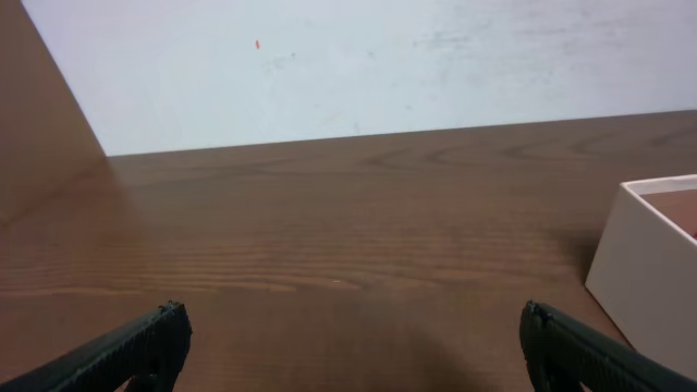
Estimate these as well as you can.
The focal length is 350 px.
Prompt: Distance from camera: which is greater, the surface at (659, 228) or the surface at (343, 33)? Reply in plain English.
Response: The surface at (343, 33) is farther.

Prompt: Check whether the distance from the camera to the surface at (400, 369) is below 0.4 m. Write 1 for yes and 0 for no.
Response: 1

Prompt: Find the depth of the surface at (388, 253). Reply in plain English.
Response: Roughly 0.362 m.

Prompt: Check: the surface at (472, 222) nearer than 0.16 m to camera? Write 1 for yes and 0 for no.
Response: 0

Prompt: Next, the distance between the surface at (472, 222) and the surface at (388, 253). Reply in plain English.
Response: About 0.102 m.

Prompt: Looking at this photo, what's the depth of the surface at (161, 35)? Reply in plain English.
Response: About 0.549 m from the camera.

